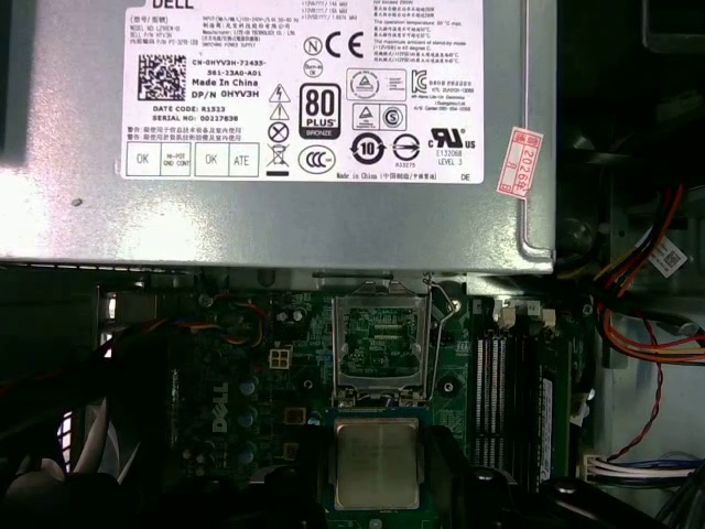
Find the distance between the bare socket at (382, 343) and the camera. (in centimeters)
23.5
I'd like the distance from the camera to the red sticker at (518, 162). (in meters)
0.094
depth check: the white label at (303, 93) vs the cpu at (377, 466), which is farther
cpu
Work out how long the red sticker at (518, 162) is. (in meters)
0.015
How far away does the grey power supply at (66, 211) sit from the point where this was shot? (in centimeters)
9.2
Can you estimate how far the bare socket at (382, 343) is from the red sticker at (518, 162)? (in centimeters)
15.5
